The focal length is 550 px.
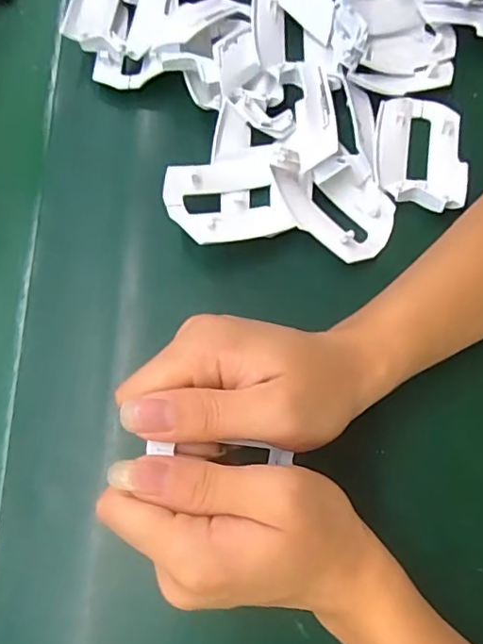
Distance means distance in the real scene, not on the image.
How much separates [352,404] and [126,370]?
144 mm

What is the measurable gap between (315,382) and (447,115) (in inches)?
9.23

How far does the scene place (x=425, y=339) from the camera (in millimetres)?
273

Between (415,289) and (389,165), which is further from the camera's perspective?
(389,165)

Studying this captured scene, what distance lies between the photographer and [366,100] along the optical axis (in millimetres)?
375

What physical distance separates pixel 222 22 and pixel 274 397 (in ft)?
0.935

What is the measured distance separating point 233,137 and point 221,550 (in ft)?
0.843

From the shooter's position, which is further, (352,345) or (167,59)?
(167,59)

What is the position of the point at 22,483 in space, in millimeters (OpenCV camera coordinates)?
(-124, 94, 306)

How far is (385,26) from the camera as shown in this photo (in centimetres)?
40.4

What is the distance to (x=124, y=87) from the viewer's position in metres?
0.387

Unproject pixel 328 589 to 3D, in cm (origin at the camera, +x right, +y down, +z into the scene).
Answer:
(3.7, 11.2, 21.2)

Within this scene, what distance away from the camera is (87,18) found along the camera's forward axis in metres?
0.391

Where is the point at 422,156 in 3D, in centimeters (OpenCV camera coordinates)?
(12.1, -10.3, 38.8)

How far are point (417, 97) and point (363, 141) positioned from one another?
58 mm

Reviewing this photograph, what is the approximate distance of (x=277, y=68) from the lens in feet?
1.233

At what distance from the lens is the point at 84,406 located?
324 millimetres

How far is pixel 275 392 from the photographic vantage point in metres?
0.221

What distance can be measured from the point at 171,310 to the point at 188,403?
122mm

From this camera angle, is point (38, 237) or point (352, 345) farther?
point (38, 237)

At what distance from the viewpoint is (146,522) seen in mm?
200
